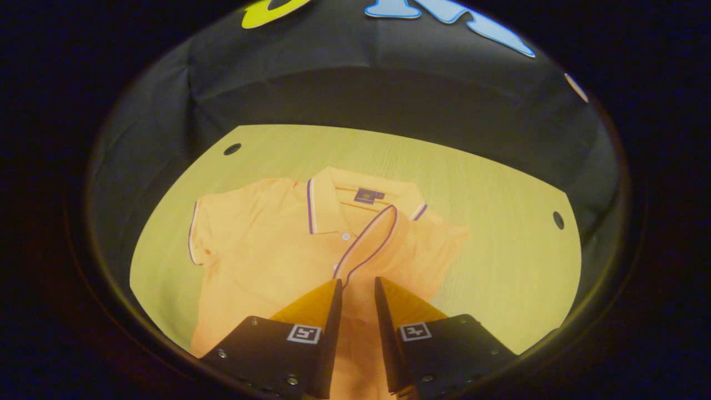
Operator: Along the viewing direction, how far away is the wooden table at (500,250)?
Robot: 0.188 m
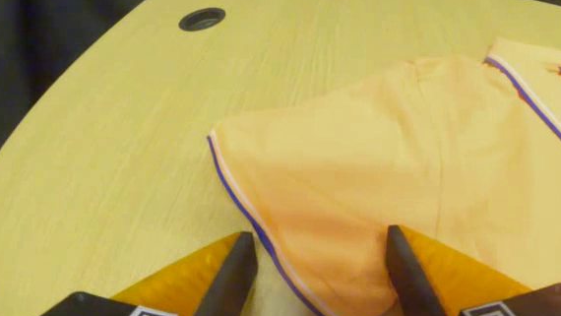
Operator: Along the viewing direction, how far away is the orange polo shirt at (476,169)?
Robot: 0.173 m
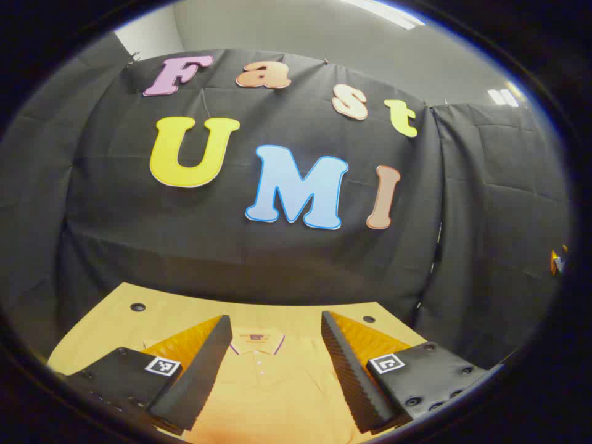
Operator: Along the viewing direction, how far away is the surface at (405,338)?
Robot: 0.532 m
